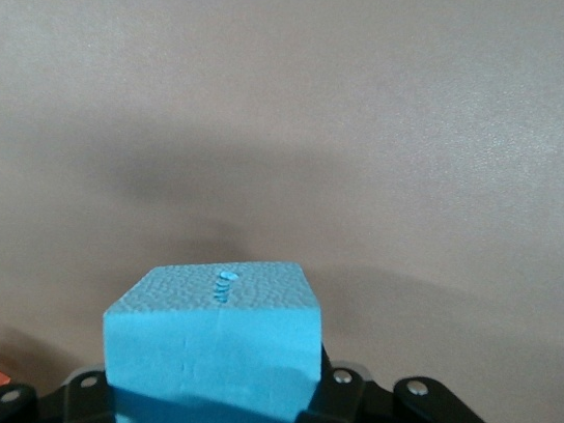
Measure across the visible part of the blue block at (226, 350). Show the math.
Real span ≈ 5.6 cm
Edge pixels: (105, 350), (320, 350)
Span in pixels = 320 − 105 = 215 px
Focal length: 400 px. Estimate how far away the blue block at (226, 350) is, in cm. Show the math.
Distance from the camera = focal length × real span ÷ span in pixels = 400 × 5.6 ÷ 215 = 10.4 cm
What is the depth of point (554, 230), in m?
0.204
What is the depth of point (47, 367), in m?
0.274
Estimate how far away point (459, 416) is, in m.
0.094
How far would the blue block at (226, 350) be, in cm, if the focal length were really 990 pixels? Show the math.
Distance from the camera = focal length × real span ÷ span in pixels = 990 × 5.6 ÷ 215 = 25.8 cm
